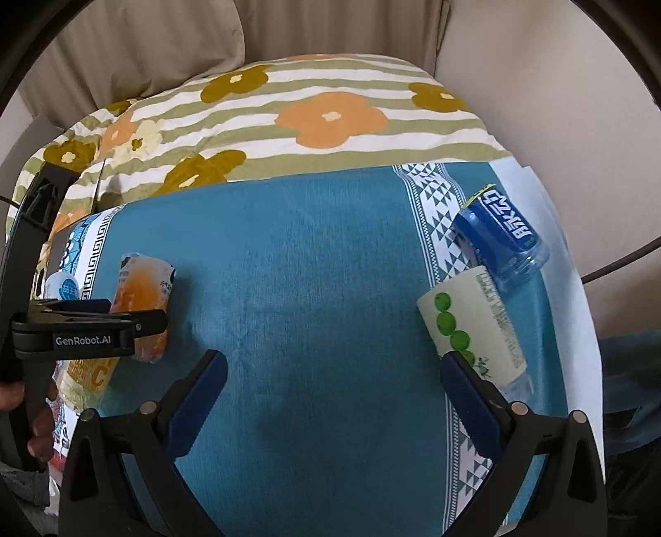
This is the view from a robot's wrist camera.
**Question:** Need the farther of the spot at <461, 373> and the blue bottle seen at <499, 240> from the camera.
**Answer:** The blue bottle seen at <499, 240>.

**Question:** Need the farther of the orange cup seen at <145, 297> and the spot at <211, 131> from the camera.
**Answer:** The spot at <211, 131>.

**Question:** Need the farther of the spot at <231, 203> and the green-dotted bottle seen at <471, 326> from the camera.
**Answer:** The spot at <231, 203>.

